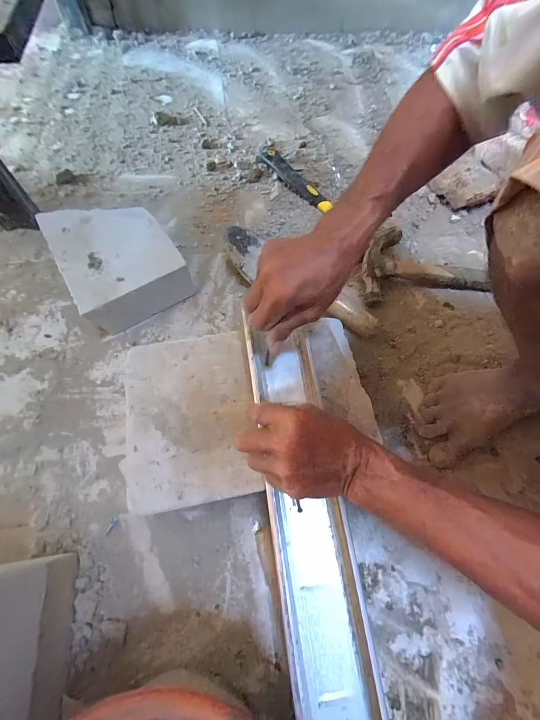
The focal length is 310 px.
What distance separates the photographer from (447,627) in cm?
35.3

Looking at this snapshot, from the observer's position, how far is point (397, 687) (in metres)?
0.331

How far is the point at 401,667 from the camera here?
1.106ft

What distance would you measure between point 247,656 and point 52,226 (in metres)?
0.602

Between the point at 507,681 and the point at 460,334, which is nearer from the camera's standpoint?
the point at 507,681

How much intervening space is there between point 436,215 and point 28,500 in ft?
2.631

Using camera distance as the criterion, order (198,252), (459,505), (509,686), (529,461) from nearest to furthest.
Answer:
1. (459,505)
2. (509,686)
3. (529,461)
4. (198,252)

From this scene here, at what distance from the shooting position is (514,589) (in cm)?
20.1

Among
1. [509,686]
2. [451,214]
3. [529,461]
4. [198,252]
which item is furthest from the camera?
[451,214]

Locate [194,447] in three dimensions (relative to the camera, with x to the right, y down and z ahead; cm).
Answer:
(-8.4, 9.7, 34.8)

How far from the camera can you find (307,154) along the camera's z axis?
2.242 feet

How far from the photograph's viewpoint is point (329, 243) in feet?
0.930

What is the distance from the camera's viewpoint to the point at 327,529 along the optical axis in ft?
1.061

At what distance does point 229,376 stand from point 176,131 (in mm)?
632

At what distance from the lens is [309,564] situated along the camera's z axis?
314mm

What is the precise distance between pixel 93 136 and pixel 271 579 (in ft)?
2.892

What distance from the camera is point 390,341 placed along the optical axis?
493 mm

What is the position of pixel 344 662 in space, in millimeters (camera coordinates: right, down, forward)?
(69, 281, 290)

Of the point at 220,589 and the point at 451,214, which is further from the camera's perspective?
the point at 451,214

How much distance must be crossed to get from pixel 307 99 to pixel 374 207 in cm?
71.0

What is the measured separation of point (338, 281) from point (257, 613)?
0.373 meters

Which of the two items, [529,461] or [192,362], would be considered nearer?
[192,362]

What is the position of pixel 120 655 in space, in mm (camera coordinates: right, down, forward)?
(-156, 309, 327)
